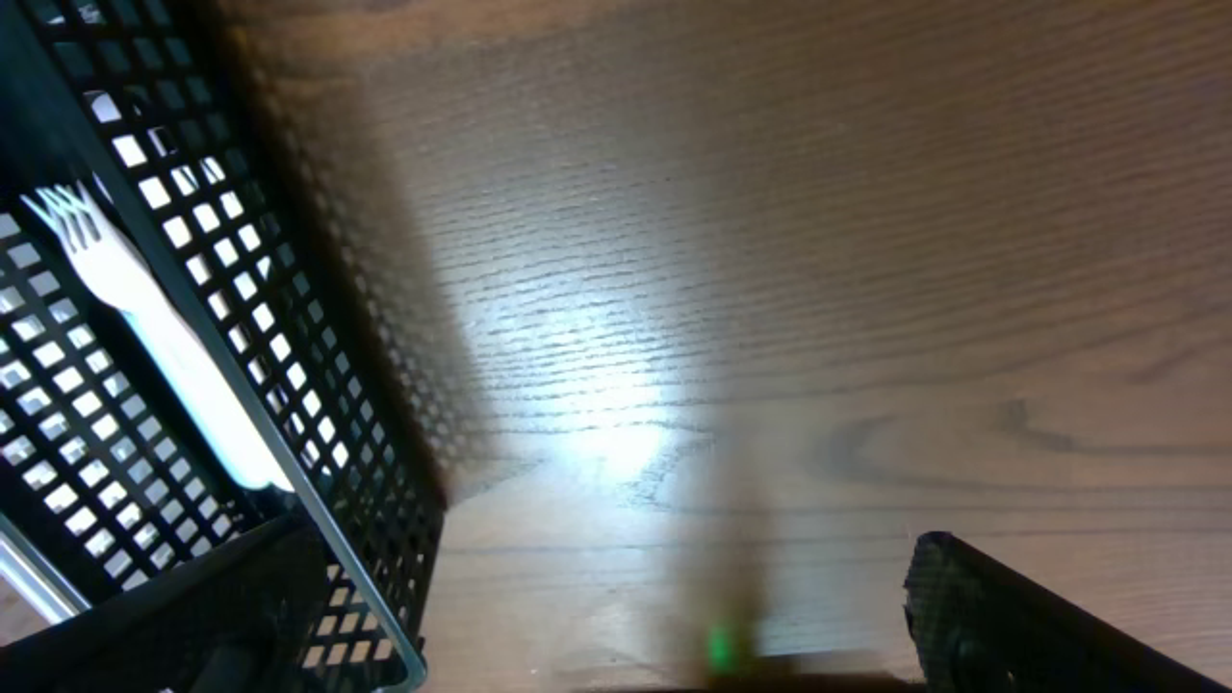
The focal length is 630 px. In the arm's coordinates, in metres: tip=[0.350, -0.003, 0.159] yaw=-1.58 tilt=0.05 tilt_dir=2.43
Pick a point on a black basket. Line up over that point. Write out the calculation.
Black basket: at (126, 114)
Going straight down, the gripper lands at: (627, 236)
Offset right in the picture ~ -0.141 m
Offset up in the picture ~ 0.053 m
Picture right, in the arm's axes = (cos(yaw), sin(yaw)) = (cos(-1.58), sin(-1.58)) = (-0.009, -1.000)
Picture up, in the arm's axes = (-sin(yaw), cos(yaw)) = (1.000, -0.009)
Move = offset right * picture right + offset up * picture up = -0.141 * (-0.009, -1.000) + 0.053 * (1.000, -0.009) = (0.054, 0.141) m
New position = tip + move = (0.350, -0.003) + (0.054, 0.141) = (0.404, 0.138) m
Distance to move = sqrt(0.054**2 + 0.141**2) = 0.151 m
Already lined up (within 0.02 m)? 0.151 >= 0.02, so no
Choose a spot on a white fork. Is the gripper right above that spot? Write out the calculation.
White fork: at (108, 266)
Going straight down, the gripper lands at: (627, 236)
Offset right in the picture ~ -0.209 m
Offset up in the picture ~ -0.012 m
Picture right, in the arm's axes = (cos(yaw), sin(yaw)) = (cos(-1.58), sin(-1.58)) = (-0.009, -1.000)
Picture up, in the arm's axes = (-sin(yaw), cos(yaw)) = (1.000, -0.009)
Move = offset right * picture right + offset up * picture up = -0.209 * (-0.009, -1.000) + (-0.012) * (1.000, -0.009) = (-0.010, 0.209) m
New position = tip + move = (0.350, -0.003) + (-0.010, 0.209) = (0.340, 0.206) m
Distance to move = sqrt((-0.010)**2 + 0.209**2) = 0.209 m
Lined up (within 0.02 m)? 0.209 >= 0.02, so no
